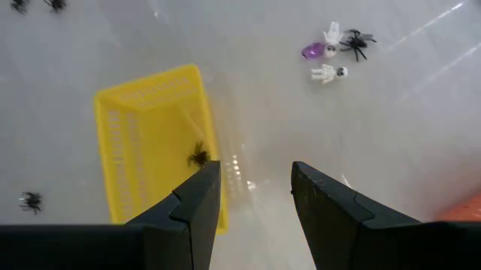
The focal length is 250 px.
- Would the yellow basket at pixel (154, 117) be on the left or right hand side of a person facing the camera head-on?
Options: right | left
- right
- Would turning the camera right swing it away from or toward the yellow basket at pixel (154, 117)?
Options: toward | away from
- away from
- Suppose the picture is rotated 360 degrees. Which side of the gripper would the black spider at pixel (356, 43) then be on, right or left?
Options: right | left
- right
